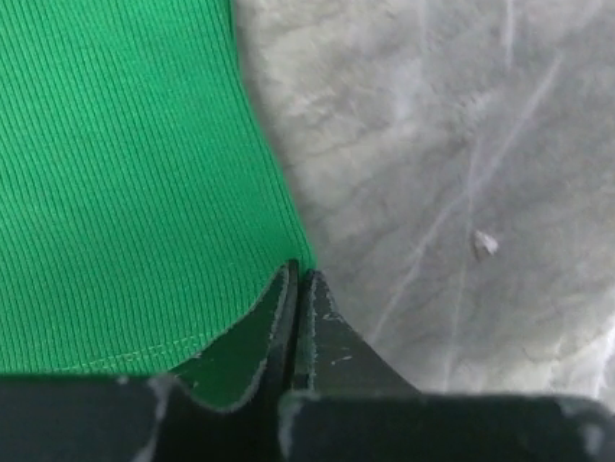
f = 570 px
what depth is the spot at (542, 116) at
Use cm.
14.7cm
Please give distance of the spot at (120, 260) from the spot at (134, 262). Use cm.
0.4cm
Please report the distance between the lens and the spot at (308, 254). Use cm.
15.3cm
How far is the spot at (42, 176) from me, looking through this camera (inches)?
5.6in
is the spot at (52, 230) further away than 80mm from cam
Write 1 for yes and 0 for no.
1
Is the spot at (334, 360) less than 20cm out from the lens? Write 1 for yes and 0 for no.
1
